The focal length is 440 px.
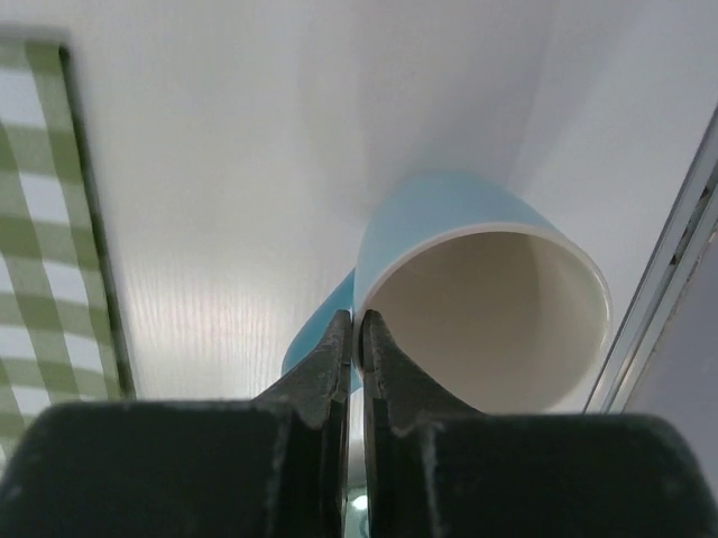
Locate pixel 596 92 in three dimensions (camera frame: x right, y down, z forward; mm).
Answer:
(110, -83, 204)

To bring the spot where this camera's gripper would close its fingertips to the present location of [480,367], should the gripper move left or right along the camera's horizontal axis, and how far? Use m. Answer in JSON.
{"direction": "right", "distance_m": 0.052}

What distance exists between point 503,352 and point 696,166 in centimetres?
14.5

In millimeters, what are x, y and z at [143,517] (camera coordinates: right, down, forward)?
(-15, 17, 29)

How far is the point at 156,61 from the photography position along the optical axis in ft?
0.660

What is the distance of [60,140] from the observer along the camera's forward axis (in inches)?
8.50

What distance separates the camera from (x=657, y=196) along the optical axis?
226 mm

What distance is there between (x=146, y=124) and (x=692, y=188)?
283 mm

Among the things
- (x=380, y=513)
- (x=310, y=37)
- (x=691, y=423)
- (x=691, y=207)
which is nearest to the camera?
(x=380, y=513)

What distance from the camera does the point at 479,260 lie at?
217mm

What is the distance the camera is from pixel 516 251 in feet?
0.646

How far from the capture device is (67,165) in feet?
0.726

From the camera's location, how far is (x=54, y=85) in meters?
0.205

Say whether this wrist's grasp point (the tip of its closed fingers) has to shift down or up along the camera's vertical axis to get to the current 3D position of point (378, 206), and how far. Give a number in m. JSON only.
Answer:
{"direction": "up", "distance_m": 0.049}

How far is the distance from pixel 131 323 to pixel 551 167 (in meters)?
0.255

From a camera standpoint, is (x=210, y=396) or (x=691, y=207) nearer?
(x=691, y=207)

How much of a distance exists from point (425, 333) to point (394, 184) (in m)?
0.077

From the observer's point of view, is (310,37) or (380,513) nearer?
(380,513)

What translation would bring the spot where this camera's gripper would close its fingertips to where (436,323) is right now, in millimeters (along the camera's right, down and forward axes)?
(38, 9, 61)

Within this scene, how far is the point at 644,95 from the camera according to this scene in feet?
0.671

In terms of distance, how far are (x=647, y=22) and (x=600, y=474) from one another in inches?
9.03

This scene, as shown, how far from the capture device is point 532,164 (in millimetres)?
219

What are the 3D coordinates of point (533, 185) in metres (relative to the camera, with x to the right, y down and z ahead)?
(0.088, -0.043, 0.224)

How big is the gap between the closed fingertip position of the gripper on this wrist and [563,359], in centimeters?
8.2

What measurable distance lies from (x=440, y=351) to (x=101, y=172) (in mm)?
193

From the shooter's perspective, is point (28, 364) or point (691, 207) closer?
point (691, 207)

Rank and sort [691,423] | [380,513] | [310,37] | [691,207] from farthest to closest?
[691,423]
[691,207]
[310,37]
[380,513]
